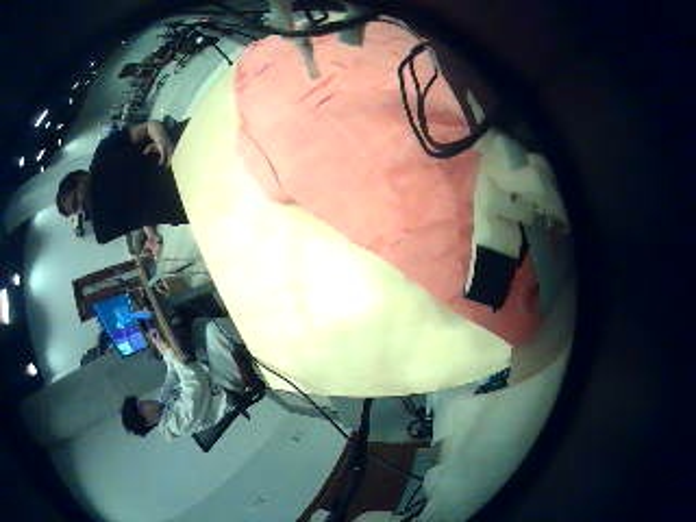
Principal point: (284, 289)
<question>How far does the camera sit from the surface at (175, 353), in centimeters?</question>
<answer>That's 83.8cm.</answer>
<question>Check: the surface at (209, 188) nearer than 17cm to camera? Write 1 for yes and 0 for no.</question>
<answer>0</answer>
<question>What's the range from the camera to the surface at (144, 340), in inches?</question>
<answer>I'd estimate 55.2in.</answer>
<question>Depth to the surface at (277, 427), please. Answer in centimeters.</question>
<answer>Around 149.0cm.</answer>
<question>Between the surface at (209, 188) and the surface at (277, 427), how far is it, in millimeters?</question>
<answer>Roughly 2147mm in a straight line.</answer>
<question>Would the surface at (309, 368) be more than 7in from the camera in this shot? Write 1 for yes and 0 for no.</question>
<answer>1</answer>
